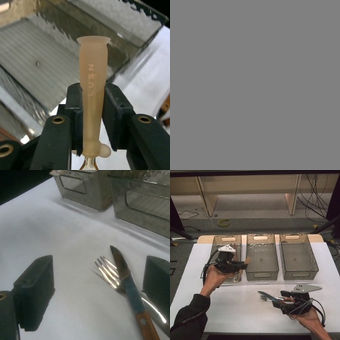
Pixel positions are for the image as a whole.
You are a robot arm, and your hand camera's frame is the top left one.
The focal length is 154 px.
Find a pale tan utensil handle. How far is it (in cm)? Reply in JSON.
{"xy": [92, 85], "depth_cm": 8.5}
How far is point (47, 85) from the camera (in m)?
0.269
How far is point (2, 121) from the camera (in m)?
0.221
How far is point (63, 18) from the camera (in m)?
0.286
